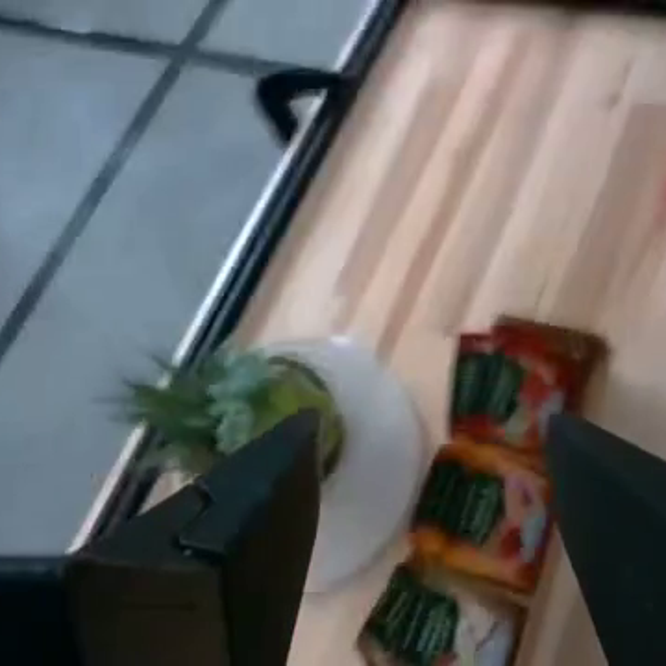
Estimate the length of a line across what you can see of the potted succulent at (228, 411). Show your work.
Actual span: about 12.9 cm
Opposite edges: (128, 409), (339, 415)
Span in the image = sqrt((339 - 128)^2 + (415 - 409)^2) = 211 px
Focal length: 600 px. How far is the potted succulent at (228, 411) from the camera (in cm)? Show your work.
Depth = focal length * actual span / span in the image = 600 * 12.9 / 211 = 36.7 cm
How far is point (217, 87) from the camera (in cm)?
184.7
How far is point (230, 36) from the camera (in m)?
1.920
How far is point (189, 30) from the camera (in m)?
1.985
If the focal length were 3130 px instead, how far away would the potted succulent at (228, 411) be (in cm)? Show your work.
Depth = focal length * actual span / span in the image = 3130 * 12.9 / 211 = 191.4 cm
